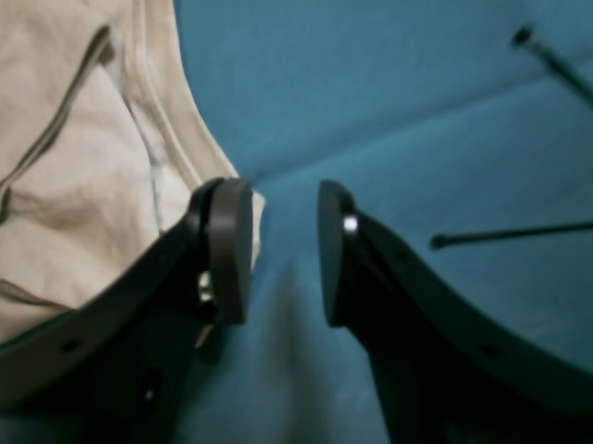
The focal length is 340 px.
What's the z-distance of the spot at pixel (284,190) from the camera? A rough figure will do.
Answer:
7 in
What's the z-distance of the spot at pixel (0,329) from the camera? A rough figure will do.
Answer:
7 in
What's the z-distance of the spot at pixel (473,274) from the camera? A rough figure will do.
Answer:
6 in
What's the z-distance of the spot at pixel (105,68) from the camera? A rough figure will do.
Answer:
7 in
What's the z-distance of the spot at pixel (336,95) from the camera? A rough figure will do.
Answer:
6 in
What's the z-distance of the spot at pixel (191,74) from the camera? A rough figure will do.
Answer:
7 in
